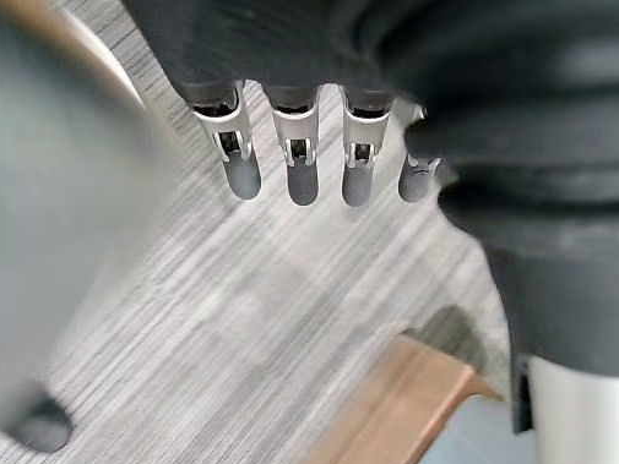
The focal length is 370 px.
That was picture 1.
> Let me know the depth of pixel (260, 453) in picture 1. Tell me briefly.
About 63.1 centimetres from the camera.
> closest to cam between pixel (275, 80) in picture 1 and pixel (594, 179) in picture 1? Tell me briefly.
Going with pixel (594, 179) in picture 1.
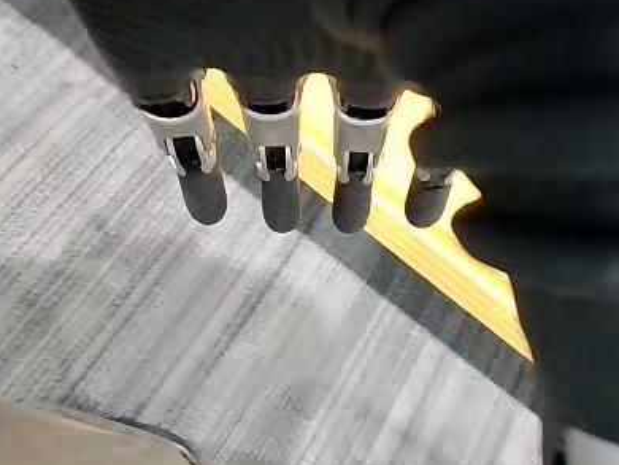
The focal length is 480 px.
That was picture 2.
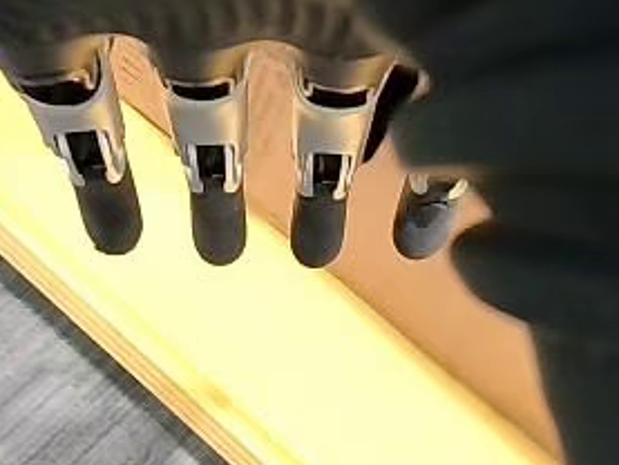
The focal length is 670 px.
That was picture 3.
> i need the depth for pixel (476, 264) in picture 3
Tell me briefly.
6.2 centimetres, roughly.
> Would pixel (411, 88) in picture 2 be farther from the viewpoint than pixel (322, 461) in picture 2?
no
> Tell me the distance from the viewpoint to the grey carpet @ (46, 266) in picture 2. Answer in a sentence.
I'd estimate 50.0 centimetres.
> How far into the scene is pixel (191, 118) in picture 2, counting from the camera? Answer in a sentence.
The camera is 13.6 centimetres from pixel (191, 118) in picture 2.
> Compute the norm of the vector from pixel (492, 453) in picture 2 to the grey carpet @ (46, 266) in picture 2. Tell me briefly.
Best guess: 55.9 centimetres.
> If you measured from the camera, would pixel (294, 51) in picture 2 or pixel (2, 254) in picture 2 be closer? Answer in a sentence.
The nearer one is pixel (294, 51) in picture 2.
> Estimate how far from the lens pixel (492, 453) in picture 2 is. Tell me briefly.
Looks like 56.8 centimetres.
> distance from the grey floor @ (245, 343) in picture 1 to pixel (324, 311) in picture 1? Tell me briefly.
Estimated: 14.7 centimetres.
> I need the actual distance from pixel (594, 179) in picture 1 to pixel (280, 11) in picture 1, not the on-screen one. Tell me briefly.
approx 5.5 centimetres
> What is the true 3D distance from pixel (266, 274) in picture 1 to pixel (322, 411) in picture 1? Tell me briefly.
Looks like 28.0 centimetres.
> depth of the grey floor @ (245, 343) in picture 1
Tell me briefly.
Somewhere near 61.6 centimetres.
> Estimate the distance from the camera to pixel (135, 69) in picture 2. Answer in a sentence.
It's roughly 10.2 centimetres from the lens.
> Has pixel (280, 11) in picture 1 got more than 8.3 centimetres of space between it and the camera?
no
